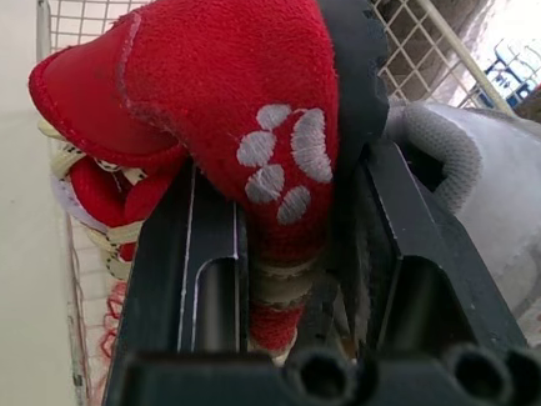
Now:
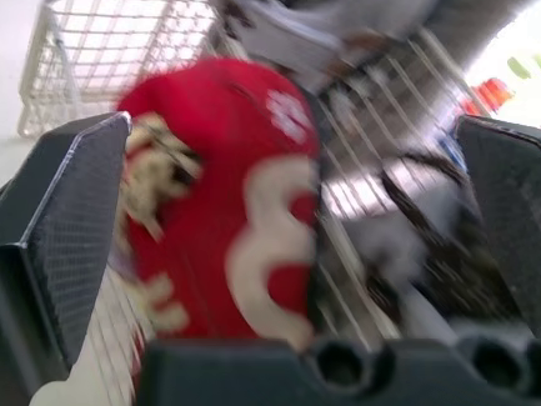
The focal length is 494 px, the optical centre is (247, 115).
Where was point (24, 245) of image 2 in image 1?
on the gripper
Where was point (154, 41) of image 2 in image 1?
hidden
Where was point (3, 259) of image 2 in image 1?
on the gripper
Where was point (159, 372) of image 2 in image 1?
on the gripper
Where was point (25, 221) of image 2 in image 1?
on the gripper
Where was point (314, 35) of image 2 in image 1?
out of view
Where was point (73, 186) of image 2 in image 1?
on the gripper
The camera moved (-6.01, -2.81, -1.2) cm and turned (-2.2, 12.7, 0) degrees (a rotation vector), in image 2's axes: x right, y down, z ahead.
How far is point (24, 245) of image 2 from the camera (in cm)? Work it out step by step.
Match in image 1: it moves with the camera, so can't triangulate
Depth by eye ≈ 6.0 cm
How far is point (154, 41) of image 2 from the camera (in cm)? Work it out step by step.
Match in image 1: hidden, so can't triangulate
Depth by eye ≈ 28.5 cm
